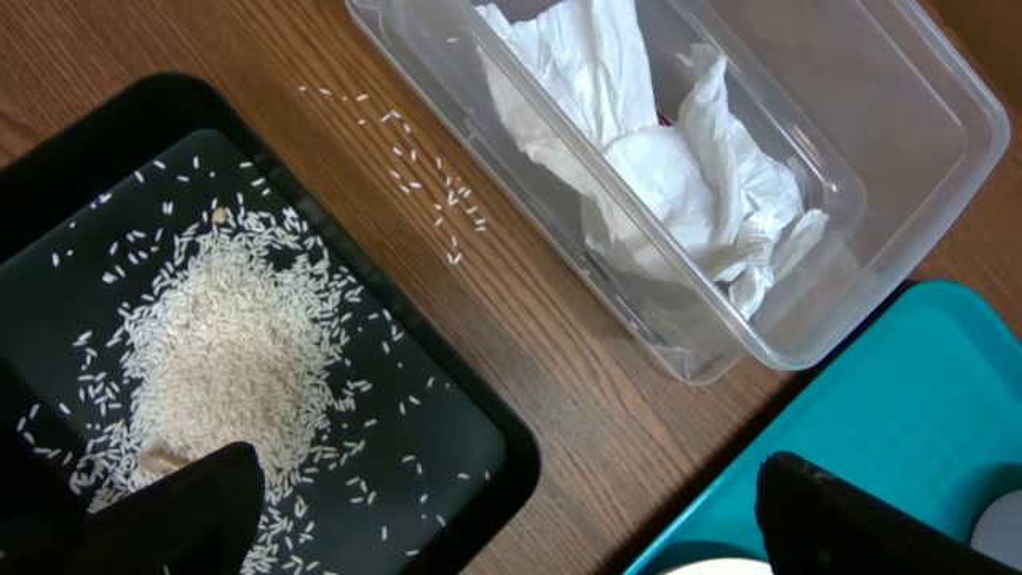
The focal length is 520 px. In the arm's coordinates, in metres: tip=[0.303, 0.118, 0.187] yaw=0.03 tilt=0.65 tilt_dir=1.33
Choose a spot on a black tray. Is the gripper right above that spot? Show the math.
Black tray: pixel (168, 118)
Spot straight below the gripper: (439, 407)
Error right in the image ~ -0.151 m
Error up in the image ~ 0.154 m
Image right, in the arm's axes = (cos(yaw), sin(yaw)) = (cos(0.03), sin(0.03)) = (1.000, 0.030)
Image up, in the arm's axes = (-sin(yaw), cos(yaw)) = (-0.030, 1.000)
Move = error right * image right + error up * image up = -0.151 * (1.000, 0.030) + 0.154 * (-0.030, 1.000) = (-0.156, 0.149) m
New position = tip + move = (0.303, 0.118) + (-0.156, 0.149) = (0.147, 0.267) m
Length of the move = sqrt((-0.156)**2 + 0.149**2) = 0.216 m
Lined up (within 0.02 m)? 0.216 >= 0.02, so no
